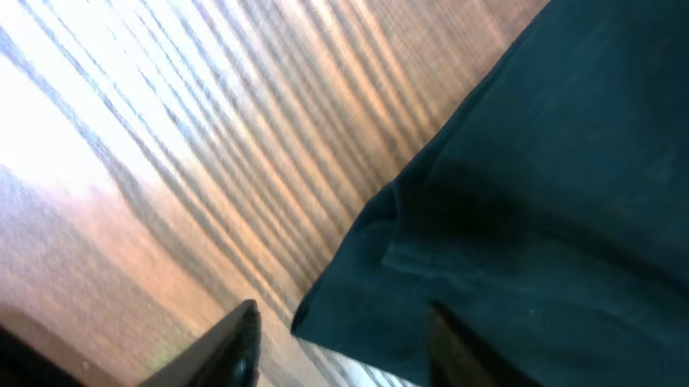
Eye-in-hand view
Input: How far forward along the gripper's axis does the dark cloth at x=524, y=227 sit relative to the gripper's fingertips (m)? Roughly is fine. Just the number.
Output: 0.04
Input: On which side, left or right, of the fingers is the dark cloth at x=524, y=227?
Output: right
